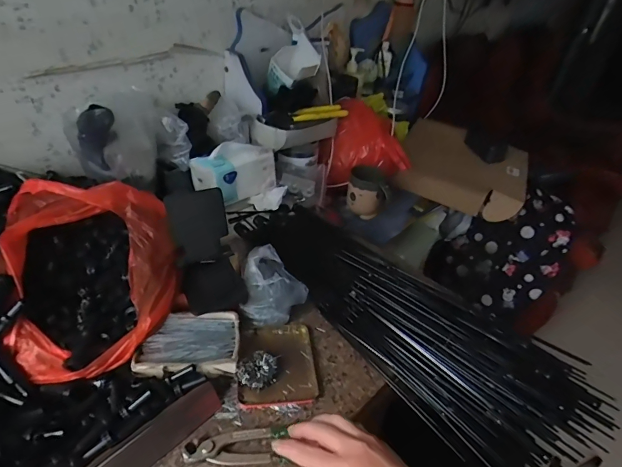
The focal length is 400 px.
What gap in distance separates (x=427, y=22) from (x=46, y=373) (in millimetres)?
1218

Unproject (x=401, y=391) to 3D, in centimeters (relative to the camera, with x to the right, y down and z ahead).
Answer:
(11.8, 20.7, 52.6)

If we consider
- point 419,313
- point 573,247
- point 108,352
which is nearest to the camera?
point 108,352

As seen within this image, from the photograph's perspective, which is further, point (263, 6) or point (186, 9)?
point (263, 6)

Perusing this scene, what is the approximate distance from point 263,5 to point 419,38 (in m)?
0.536

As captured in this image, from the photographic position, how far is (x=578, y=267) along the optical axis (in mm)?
1241

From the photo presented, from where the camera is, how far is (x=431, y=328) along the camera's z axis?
548 millimetres

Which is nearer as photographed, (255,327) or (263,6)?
(255,327)

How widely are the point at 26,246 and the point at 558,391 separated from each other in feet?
2.311

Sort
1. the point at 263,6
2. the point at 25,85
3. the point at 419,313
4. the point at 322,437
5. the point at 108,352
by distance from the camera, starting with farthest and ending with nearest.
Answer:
1. the point at 263,6
2. the point at 25,85
3. the point at 419,313
4. the point at 108,352
5. the point at 322,437

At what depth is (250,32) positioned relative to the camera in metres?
0.886

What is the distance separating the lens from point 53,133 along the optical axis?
706mm

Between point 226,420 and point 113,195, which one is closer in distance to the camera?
point 226,420

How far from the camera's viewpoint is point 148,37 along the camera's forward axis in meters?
0.739

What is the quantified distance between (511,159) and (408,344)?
0.758 metres

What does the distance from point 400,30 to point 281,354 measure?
3.388ft

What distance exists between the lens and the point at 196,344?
1.714ft

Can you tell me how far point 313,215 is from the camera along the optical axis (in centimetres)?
75.0

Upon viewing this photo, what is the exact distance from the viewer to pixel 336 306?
59.7 centimetres

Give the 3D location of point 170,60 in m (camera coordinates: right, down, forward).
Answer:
(-0.281, -0.346, 0.801)

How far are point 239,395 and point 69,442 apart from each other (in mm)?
183

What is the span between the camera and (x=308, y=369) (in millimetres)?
538

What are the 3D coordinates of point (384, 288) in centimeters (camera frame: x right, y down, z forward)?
(11.0, 8.1, 59.7)
